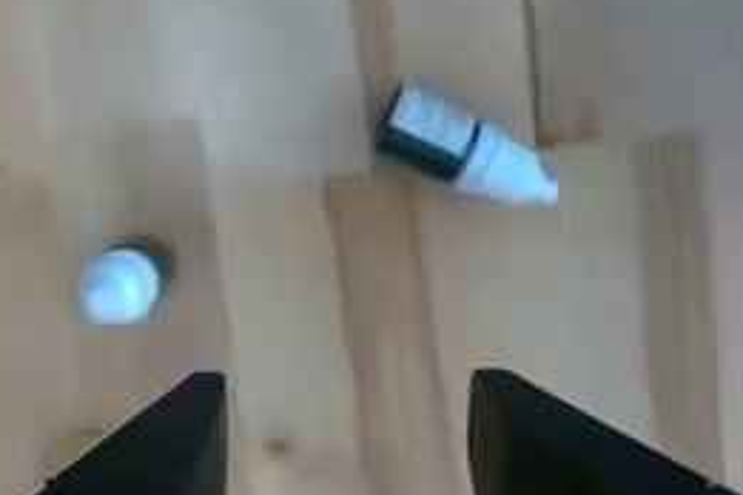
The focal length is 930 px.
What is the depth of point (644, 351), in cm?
25.0
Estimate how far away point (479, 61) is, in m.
0.241
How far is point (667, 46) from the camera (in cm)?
23.8
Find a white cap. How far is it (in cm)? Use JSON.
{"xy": [120, 283], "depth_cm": 21.6}
